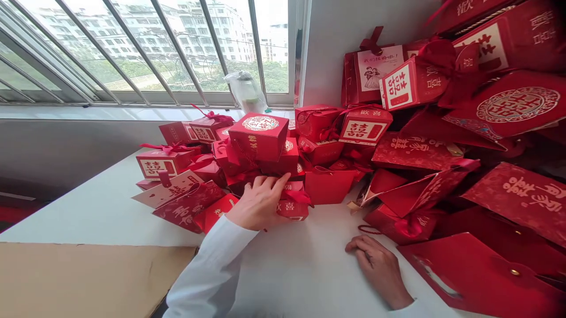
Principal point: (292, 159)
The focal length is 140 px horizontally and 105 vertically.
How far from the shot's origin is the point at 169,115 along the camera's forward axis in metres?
0.66

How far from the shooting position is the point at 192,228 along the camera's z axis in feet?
0.98

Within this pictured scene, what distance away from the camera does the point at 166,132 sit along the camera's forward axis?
0.46m

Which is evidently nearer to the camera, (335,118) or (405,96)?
(405,96)

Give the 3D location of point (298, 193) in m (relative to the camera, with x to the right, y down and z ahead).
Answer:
(0.011, 0.083, 0.255)

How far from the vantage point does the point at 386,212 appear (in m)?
0.30

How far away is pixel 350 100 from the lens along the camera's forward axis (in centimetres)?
37.7

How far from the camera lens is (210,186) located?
29.7 cm

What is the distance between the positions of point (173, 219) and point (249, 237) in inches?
7.45

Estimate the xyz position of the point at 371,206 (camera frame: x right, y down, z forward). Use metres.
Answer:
(0.217, 0.172, 0.381)

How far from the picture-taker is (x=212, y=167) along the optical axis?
38.7 cm

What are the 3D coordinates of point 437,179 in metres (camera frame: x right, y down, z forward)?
(0.224, 0.041, 0.215)

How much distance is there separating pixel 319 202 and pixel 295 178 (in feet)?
0.33

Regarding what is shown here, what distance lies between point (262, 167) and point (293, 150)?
10.2 centimetres

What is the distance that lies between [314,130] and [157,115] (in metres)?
0.79

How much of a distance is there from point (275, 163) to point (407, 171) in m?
0.38

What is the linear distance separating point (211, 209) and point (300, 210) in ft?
0.62

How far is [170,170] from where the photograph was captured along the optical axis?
0.37 meters

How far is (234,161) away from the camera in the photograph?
0.26 meters

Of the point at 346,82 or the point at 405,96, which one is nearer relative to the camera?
the point at 405,96
